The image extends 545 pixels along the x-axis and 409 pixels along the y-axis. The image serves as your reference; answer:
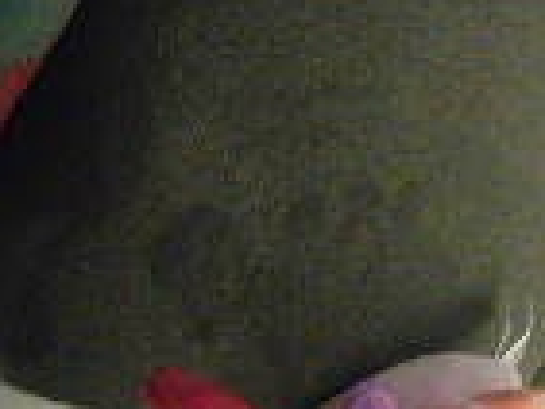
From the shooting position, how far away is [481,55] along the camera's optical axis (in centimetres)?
9.2

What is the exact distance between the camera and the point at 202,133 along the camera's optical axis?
0.303ft

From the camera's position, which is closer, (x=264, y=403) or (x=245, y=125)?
(x=245, y=125)

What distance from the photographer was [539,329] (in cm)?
13.9

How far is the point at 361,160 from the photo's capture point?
98 mm

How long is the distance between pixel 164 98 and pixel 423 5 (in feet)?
0.32

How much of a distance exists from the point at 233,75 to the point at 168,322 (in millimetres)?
85

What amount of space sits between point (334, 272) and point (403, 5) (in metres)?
0.10

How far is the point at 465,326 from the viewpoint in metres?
0.12

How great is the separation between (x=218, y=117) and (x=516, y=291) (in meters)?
0.18

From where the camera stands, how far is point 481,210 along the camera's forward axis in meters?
0.11

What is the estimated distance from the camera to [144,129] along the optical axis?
9.0 centimetres

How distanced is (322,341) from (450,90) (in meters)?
0.12

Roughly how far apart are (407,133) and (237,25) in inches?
2.76

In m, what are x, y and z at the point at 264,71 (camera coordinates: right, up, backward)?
(-0.005, 0.041, -0.090)

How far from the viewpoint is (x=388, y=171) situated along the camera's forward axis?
3.94 inches

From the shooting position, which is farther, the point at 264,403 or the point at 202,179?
the point at 264,403

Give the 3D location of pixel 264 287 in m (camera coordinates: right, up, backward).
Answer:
(-0.004, -0.029, -0.105)

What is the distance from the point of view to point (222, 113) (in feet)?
0.30

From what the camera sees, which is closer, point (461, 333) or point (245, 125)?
point (245, 125)

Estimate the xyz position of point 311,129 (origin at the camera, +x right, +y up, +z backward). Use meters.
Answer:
(0.012, 0.025, -0.095)
